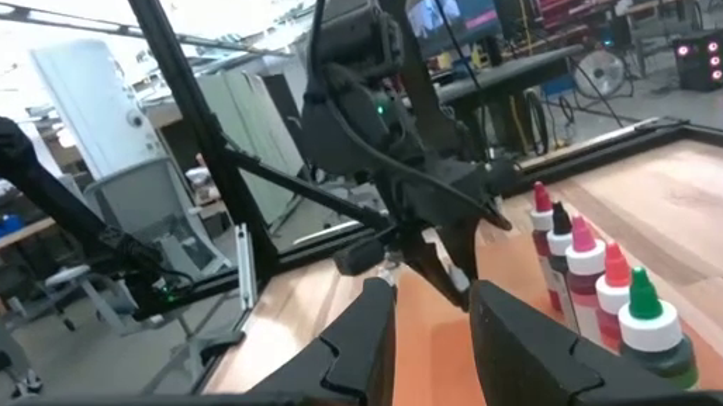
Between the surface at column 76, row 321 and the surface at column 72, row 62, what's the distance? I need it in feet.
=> 7.2 feet
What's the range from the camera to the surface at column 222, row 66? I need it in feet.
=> 16.5 feet
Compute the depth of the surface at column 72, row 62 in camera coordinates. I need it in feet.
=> 12.2 feet
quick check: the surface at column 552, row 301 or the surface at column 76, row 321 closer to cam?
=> the surface at column 552, row 301
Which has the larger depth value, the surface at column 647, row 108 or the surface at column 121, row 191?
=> the surface at column 647, row 108
